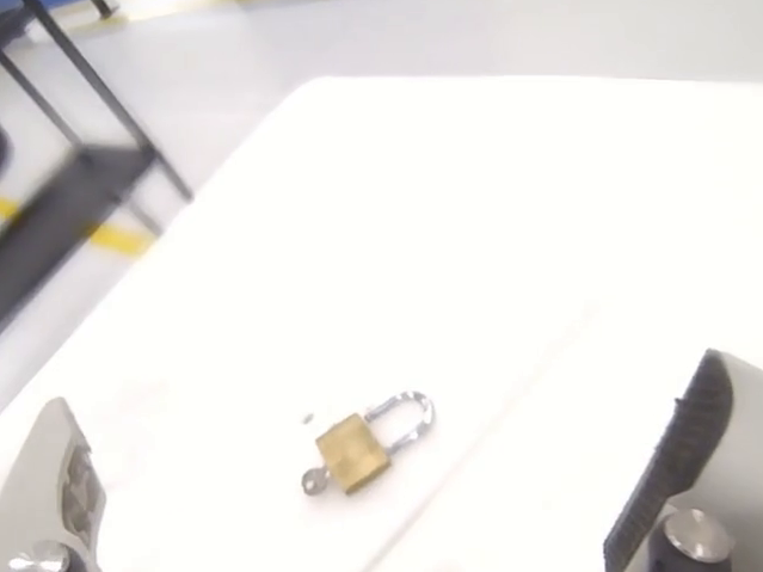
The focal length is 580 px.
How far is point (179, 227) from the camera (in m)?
0.615
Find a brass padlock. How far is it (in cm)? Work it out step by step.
Position in the image: (355, 459)
Edges: (302, 485), (431, 403)
Size in the image = √((431 - 302)² + (485 - 403)²) = 153 px
Real size ≈ 9.8 cm
Distance from the camera = focal length × real size / size in the image = 580 × 9.8 / 153 = 37.2 cm
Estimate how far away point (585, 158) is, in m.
0.440
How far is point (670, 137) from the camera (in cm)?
41.8
